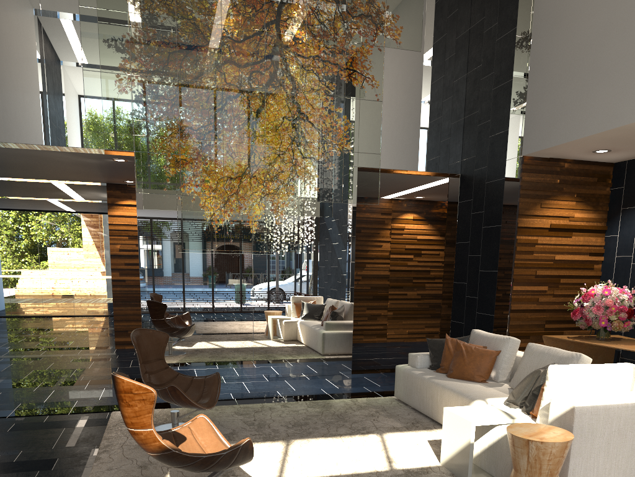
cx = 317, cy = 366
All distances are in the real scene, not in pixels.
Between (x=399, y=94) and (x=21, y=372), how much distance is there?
633cm

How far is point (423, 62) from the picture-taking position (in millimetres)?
7060

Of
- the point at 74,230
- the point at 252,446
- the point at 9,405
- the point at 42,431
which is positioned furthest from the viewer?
the point at 74,230

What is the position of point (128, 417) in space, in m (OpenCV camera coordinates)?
(-1.03, 0.28, 2.92)

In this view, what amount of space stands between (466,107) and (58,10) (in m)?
5.09

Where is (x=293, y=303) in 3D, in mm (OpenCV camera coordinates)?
(-329, -855, 7184)

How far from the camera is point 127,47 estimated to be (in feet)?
17.4

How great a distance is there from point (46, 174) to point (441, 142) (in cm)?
590

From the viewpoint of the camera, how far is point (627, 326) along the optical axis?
5.82 meters

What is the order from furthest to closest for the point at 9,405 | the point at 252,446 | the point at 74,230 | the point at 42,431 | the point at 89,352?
the point at 74,230 → the point at 89,352 → the point at 9,405 → the point at 42,431 → the point at 252,446

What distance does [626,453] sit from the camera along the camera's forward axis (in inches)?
141

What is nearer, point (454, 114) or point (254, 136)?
point (254, 136)

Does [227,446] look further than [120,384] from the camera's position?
Yes

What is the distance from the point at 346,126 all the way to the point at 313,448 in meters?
3.74

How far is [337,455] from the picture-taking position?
433 centimetres

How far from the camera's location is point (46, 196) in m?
11.0

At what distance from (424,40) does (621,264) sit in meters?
3.83

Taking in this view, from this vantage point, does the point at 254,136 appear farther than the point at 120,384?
Yes

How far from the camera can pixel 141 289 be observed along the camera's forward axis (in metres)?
6.63

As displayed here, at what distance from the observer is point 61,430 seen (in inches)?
193

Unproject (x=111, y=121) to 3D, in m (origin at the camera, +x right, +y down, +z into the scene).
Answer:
(-2.08, -2.47, 5.39)

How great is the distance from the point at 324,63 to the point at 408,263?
526 cm

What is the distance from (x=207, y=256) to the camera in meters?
6.77
